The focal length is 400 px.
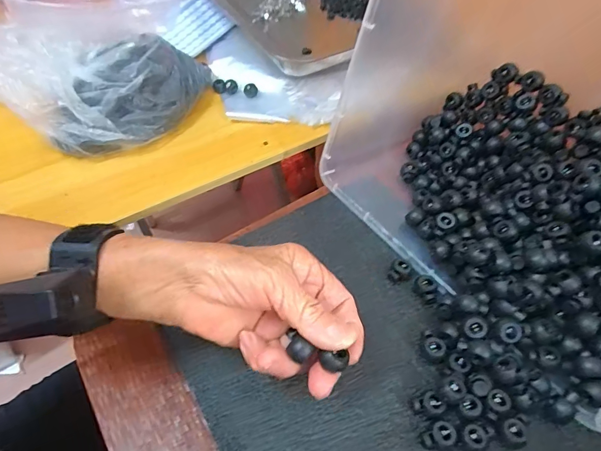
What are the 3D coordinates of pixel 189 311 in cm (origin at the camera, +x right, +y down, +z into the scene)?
(-6.8, 5.2, 23.7)

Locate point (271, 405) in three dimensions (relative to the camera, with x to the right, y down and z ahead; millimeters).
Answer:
(-21, 125, 276)

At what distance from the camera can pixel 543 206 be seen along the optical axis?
0.321 meters

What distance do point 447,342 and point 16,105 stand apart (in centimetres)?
43.2

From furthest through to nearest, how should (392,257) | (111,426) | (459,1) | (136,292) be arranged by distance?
(459,1)
(392,257)
(111,426)
(136,292)

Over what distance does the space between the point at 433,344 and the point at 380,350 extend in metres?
0.038

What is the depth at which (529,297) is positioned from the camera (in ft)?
0.961

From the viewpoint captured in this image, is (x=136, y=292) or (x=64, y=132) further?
(x=64, y=132)

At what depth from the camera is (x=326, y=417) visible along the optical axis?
274 millimetres

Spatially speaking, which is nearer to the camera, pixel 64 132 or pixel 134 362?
pixel 134 362

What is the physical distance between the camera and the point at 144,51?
430 millimetres

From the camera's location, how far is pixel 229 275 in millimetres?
231

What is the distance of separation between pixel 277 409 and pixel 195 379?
0.212 feet

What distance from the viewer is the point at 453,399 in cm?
26.5

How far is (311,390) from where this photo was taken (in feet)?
0.748

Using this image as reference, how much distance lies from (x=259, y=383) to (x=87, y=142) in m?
0.308

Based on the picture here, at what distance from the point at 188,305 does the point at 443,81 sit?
1.267ft

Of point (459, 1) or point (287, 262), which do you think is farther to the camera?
point (459, 1)

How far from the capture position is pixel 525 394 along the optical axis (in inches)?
10.74

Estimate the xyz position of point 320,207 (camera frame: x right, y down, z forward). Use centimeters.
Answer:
(1.8, -1.7, 38.8)

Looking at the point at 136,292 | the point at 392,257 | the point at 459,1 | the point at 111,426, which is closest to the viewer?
the point at 136,292

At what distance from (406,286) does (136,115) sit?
0.328 meters

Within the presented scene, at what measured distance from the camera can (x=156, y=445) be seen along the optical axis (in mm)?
265
